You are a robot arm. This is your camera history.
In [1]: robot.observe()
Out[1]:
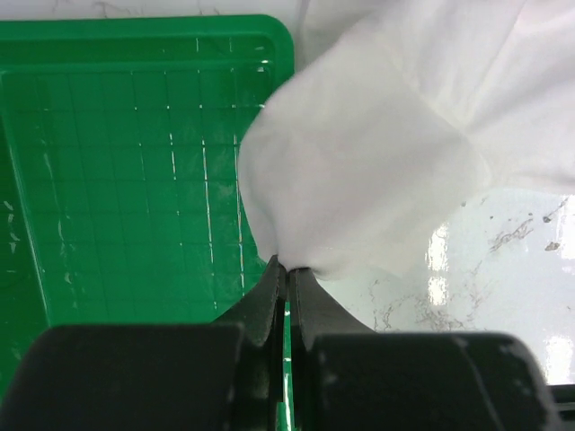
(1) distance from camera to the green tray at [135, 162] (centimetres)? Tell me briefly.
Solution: 28.2 centimeters or so.
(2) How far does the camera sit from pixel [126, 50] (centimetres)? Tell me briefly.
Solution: Roughly 23.2 centimeters from the viewpoint.
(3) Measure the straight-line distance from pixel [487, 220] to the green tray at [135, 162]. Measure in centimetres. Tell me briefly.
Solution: roughly 28.9 centimeters
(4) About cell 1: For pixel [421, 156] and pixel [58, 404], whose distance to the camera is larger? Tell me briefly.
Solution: Pixel [421, 156].
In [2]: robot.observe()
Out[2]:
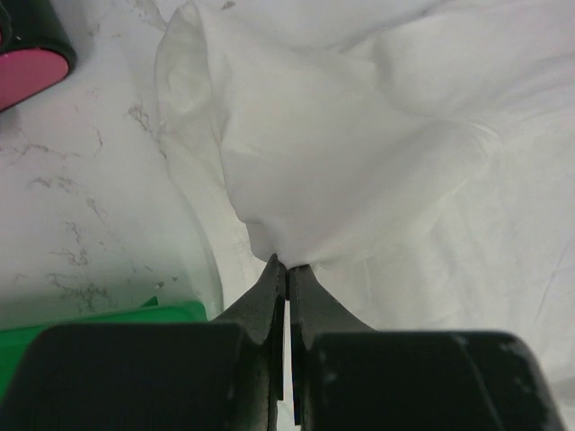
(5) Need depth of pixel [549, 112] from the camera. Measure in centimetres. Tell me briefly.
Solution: Depth: 26.9 centimeters.
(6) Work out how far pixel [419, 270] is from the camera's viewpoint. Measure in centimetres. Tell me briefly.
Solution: Roughly 28.5 centimeters from the viewpoint.
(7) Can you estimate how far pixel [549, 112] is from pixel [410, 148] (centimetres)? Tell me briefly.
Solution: They're about 11.7 centimeters apart.
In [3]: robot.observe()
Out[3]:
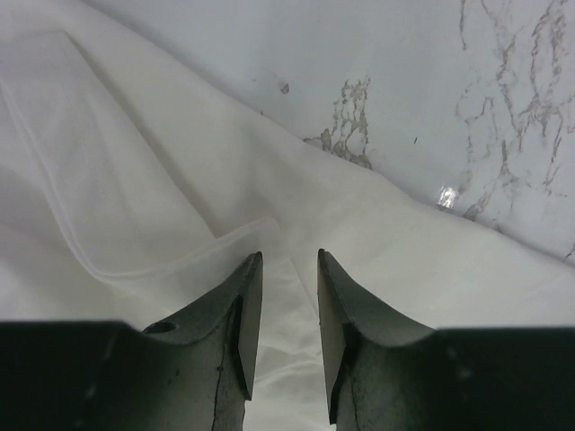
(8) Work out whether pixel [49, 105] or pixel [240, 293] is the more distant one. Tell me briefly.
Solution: It would be pixel [49, 105].
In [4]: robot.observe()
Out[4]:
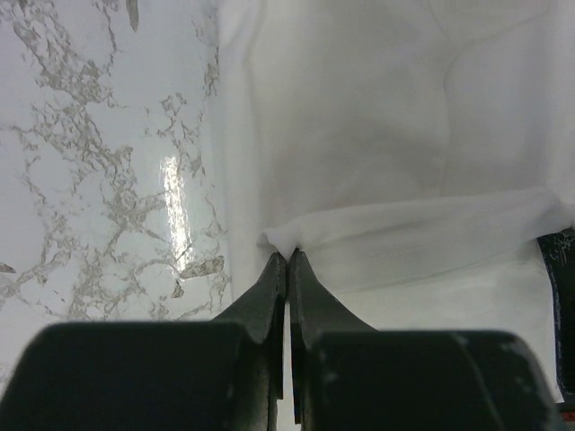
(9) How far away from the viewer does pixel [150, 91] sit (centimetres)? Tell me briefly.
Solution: The camera is 17.4 centimeters from pixel [150, 91].
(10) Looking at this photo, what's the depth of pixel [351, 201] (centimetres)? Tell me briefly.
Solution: Approximately 19.4 centimeters.
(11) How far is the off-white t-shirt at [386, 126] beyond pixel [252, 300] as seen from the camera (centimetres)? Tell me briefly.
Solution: The off-white t-shirt at [386, 126] is farther by 9.1 centimeters.
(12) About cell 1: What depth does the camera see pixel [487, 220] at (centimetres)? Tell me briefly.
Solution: Its depth is about 28.4 centimeters.
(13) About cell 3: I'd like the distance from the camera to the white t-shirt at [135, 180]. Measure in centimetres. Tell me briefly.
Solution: Looks like 13.9 centimeters.
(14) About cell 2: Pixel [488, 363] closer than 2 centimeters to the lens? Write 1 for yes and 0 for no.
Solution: 0
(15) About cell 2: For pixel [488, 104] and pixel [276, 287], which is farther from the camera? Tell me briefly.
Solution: Pixel [488, 104] sits farther back.
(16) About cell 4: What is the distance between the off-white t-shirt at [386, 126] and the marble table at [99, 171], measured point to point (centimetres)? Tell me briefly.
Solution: That's roughly 15.2 centimeters.
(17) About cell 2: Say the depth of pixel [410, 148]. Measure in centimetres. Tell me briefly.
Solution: Pixel [410, 148] sits about 25.6 centimeters away.
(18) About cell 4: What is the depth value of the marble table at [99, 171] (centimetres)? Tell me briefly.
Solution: Estimated at 18.2 centimeters.
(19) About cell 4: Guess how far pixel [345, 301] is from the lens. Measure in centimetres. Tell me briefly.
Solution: Estimated at 20.2 centimeters.
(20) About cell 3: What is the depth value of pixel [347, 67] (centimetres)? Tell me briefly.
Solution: Close to 15.1 centimeters.
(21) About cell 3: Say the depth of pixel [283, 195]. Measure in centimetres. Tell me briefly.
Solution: It's about 16.0 centimeters away.
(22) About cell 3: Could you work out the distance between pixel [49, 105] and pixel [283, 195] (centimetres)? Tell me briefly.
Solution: It's about 9.6 centimeters.
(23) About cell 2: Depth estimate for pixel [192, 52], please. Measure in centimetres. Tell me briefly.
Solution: Close to 24.3 centimeters.
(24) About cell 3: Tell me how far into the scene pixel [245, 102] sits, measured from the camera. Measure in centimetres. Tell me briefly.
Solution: 15.0 centimeters.
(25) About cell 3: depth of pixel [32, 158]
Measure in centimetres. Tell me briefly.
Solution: 13.3 centimeters or so.
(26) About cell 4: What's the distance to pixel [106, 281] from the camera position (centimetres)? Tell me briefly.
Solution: It's roughly 19.7 centimeters from the lens.
